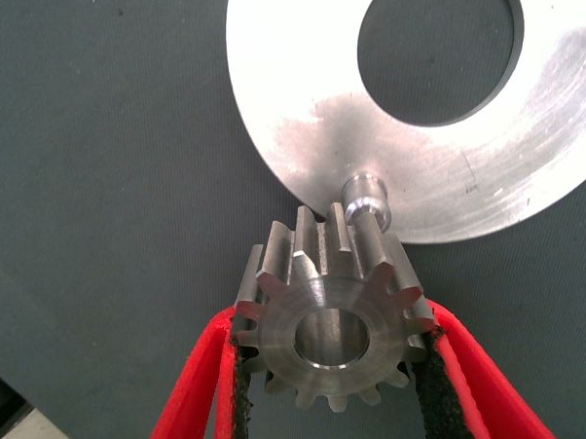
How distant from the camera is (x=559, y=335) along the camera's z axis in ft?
0.511

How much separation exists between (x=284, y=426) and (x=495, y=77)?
18.5 cm

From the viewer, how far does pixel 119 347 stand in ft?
0.612

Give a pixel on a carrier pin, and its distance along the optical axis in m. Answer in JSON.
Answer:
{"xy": [366, 199], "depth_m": 0.118}

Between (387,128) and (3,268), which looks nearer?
(387,128)

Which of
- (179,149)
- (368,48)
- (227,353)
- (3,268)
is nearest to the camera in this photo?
(227,353)

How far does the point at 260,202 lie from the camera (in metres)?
0.150

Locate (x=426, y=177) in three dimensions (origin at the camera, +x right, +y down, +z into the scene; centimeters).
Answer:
(4.8, -1.5, 13.4)

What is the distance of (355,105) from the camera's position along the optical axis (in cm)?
12.9

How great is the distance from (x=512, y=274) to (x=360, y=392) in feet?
0.327

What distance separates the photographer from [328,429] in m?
0.191

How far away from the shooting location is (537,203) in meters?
0.132

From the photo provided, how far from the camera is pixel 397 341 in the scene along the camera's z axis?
76mm

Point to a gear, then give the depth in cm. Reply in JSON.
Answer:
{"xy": [330, 322], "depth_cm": 8.2}

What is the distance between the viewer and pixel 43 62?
14.2 cm

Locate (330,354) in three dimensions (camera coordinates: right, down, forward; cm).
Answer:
(0.8, 2.9, 8.1)

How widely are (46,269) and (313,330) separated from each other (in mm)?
153

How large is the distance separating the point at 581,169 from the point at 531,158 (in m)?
0.017

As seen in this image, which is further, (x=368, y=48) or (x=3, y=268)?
(x=3, y=268)
